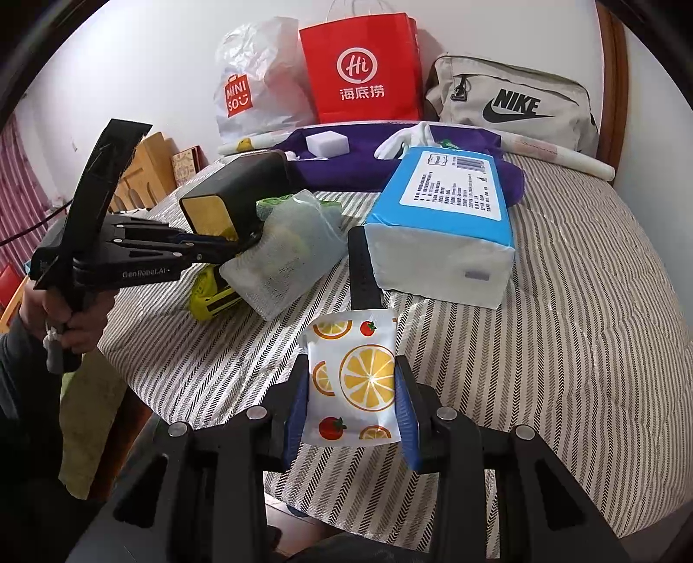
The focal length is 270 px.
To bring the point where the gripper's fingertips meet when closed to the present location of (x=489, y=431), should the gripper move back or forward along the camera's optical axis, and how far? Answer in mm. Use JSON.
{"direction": "back", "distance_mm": 60}

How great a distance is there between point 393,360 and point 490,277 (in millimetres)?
83

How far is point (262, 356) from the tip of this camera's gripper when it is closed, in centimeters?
7.3

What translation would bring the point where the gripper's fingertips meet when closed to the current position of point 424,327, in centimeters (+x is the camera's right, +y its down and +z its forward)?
(4.5, -1.5, 3.7)

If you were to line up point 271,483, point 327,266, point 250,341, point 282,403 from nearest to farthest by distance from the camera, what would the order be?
point 282,403
point 271,483
point 250,341
point 327,266

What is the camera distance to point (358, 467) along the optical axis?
4.61 inches

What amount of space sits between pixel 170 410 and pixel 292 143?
1.481 ft

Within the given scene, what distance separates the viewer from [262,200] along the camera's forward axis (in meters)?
0.246

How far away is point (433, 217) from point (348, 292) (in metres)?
0.084

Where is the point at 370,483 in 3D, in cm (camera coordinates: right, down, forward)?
(0.9, 9.6, 11.0)

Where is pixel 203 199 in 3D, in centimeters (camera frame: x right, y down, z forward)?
(-15.1, -9.6, 22.9)

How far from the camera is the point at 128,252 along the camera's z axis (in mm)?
126

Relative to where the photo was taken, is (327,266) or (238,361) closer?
(238,361)

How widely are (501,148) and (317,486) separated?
1.721ft

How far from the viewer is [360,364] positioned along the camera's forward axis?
10.8cm

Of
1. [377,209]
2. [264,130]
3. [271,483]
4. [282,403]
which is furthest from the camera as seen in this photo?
[264,130]

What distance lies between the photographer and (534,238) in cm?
21.4

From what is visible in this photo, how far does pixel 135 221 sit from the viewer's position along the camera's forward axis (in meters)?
0.176

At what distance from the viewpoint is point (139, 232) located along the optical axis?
17.3 centimetres

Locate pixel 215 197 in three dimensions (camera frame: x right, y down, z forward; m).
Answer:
(-0.132, -0.093, 0.222)

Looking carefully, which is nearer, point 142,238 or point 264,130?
point 142,238

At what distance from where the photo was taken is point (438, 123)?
0.388 m

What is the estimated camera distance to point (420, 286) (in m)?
0.172

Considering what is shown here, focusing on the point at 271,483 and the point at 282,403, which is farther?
the point at 271,483

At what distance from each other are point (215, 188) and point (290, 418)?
243mm

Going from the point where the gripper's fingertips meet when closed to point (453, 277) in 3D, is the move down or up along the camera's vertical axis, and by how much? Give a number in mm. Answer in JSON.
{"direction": "up", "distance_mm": 47}

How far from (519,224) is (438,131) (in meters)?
0.256
